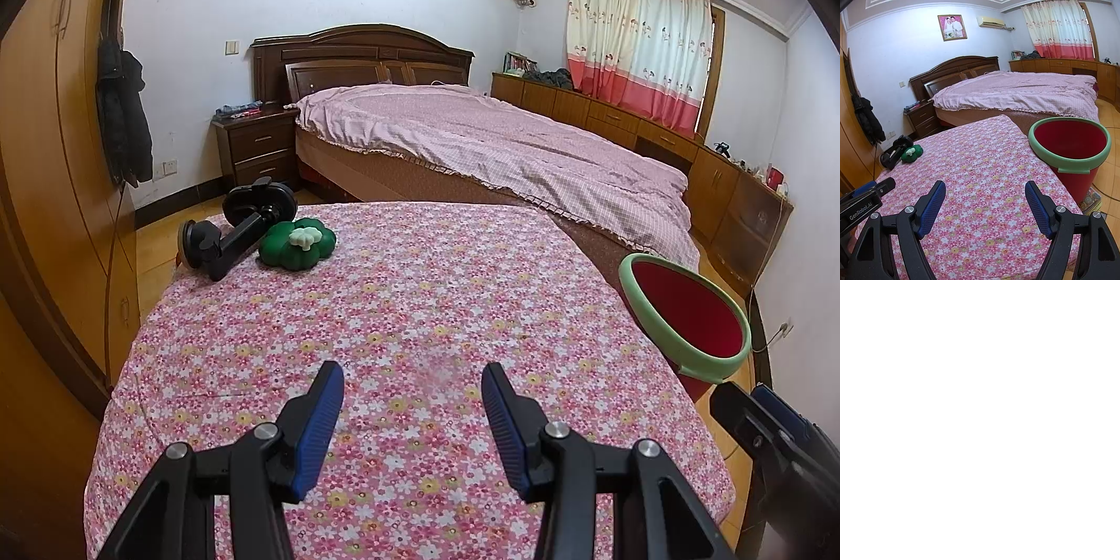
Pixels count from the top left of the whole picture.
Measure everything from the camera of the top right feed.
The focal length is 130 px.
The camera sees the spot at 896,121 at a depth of 1828 mm.
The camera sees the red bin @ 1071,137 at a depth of 394 mm.
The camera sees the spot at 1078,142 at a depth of 376 mm.
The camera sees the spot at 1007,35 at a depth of 2879 mm.
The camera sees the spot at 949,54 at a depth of 2116 mm.
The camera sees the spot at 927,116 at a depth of 1847 mm.
